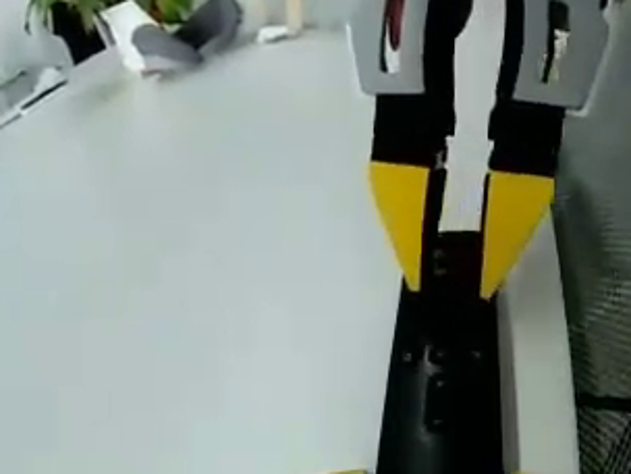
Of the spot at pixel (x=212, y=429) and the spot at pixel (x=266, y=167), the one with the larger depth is the spot at pixel (x=266, y=167).
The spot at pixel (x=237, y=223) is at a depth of 251 mm.
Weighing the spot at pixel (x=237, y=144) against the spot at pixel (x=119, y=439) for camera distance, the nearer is the spot at pixel (x=119, y=439).
